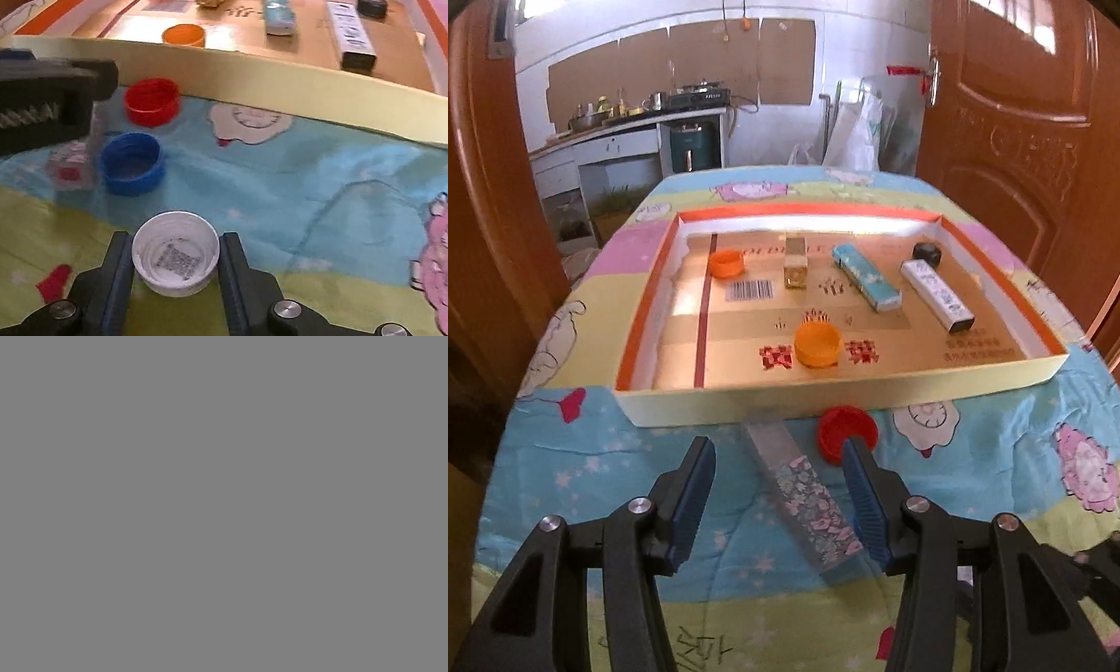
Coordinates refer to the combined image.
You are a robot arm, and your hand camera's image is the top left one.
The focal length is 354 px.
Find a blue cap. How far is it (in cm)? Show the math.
Position in the image: (131, 164)
Opposite edges: (101, 172), (163, 156)
Size in pixels = √((163 - 101)² + (172 - 156)²) = 64 px
Actual size ≈ 2.9 cm
Depth = focal length × actual size / size in pixels = 354 × 2.9 / 64 = 16.0 cm
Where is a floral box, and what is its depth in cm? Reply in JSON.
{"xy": [71, 169], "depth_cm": 15.4}
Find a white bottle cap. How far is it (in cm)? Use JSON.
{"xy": [177, 263], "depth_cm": 11.7}
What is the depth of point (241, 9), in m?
0.272
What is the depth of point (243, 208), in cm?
14.7
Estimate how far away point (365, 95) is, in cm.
15.8
